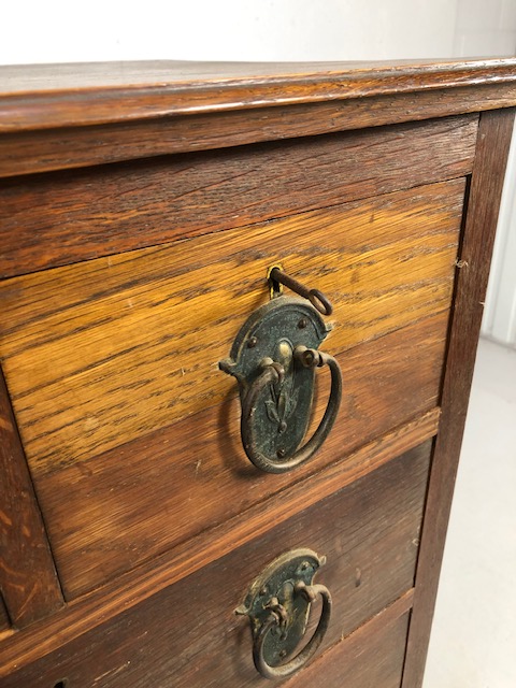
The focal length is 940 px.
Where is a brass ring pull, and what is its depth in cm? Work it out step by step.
Position in the image: (274, 378)
Opposite edges: (258, 467), (321, 352)
Span in the image = √((321 - 258)² + (467 - 352)²) = 131 px
Physical span ≈ 7.2 cm
Depth = focal length · physical span / span in the image = 940 · 7.2 / 131 = 51.7 cm
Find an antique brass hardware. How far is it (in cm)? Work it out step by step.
Position in the image: (282, 378)
Opposite edges: (277, 471), (286, 275)
Span in the image = √((286 - 277)² + (471 - 275)²) = 196 px
Physical span ≈ 10.8 cm
Depth = focal length · physical span / span in the image = 940 · 10.8 / 196 = 51.8 cm
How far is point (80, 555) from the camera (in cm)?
49.0
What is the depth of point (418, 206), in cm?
55.3
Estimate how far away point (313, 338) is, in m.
0.523
